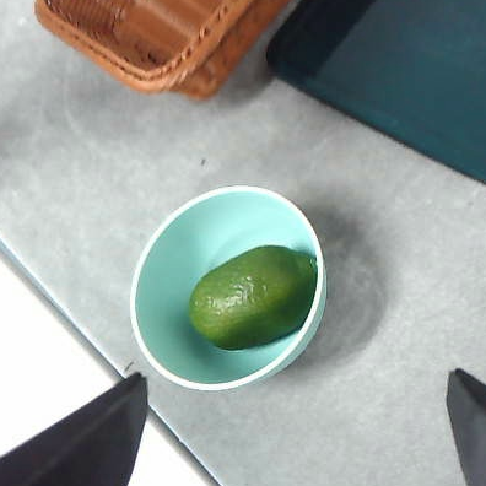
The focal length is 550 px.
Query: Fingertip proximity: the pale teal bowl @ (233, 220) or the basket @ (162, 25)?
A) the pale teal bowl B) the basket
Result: A
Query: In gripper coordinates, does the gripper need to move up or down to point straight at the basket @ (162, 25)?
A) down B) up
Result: B
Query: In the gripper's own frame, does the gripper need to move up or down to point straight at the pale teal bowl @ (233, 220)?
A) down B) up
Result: A
